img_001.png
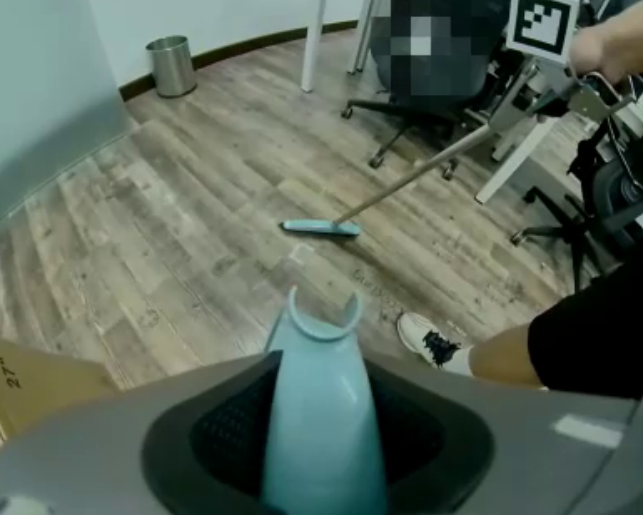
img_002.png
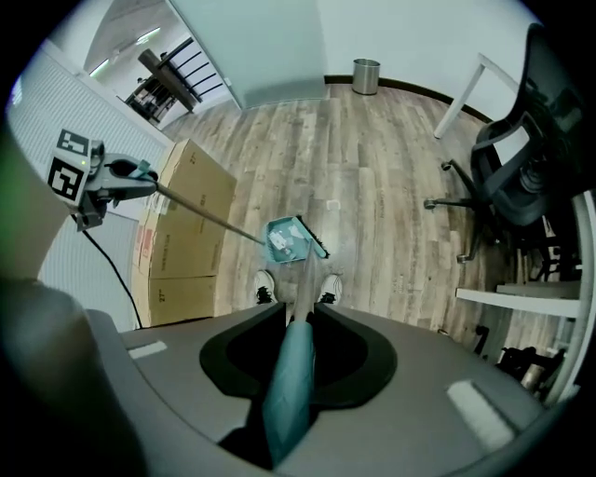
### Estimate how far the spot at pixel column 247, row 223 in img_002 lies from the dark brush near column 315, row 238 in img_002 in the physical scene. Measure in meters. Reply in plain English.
From the dark brush near column 315, row 238 in img_002 to the spot at pixel column 247, row 223 in img_002 it is 0.439 m.

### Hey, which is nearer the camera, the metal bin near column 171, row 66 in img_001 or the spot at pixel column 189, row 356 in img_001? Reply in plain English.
For the metal bin near column 171, row 66 in img_001 versus the spot at pixel column 189, row 356 in img_001, closer to the camera is the spot at pixel column 189, row 356 in img_001.

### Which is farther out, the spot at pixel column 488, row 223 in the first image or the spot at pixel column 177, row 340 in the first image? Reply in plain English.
Between the spot at pixel column 177, row 340 in the first image and the spot at pixel column 488, row 223 in the first image, the one that lies farther from the camera is the spot at pixel column 488, row 223 in the first image.

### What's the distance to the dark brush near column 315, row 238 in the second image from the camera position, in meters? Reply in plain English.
The camera sees the dark brush near column 315, row 238 in the second image at a depth of 0.740 m.

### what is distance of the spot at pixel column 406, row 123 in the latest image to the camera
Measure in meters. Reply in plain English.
The spot at pixel column 406, row 123 in the latest image has a depth from the camera of 0.766 m.

